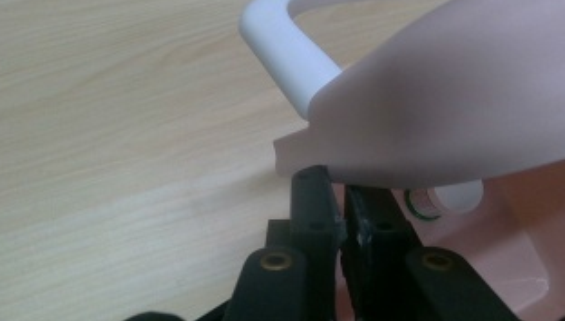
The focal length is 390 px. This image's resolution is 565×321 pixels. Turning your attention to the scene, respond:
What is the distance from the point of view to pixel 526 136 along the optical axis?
6.8 cm

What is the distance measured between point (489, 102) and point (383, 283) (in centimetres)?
4.1

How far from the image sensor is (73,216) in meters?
0.310

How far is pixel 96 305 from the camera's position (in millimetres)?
293

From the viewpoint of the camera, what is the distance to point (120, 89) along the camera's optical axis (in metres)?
0.343

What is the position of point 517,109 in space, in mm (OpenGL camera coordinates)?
(41, 9, -67)

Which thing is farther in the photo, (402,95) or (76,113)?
(76,113)

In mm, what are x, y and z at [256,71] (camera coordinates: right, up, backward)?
(-23, 80, -361)

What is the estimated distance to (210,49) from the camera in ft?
1.189

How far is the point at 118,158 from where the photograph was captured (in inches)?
12.83

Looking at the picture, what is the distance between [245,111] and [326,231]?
0.279 metres

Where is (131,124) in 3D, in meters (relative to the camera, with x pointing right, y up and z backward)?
(-0.126, 0.030, -0.335)

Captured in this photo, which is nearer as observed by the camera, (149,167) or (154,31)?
(149,167)

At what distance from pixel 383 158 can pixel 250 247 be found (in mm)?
243

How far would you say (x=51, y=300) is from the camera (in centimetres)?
29.2

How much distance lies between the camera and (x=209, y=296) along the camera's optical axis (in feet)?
0.994

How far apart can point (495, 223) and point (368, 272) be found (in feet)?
1.025

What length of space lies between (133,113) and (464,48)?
1.026 ft

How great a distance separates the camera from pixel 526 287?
0.324 m

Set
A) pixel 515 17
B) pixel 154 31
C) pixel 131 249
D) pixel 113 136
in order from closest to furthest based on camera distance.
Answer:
pixel 515 17 → pixel 131 249 → pixel 113 136 → pixel 154 31

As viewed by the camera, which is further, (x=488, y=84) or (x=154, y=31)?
(x=154, y=31)

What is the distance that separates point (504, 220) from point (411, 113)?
320mm

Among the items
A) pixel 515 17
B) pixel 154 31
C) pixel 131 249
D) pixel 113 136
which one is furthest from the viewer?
pixel 154 31
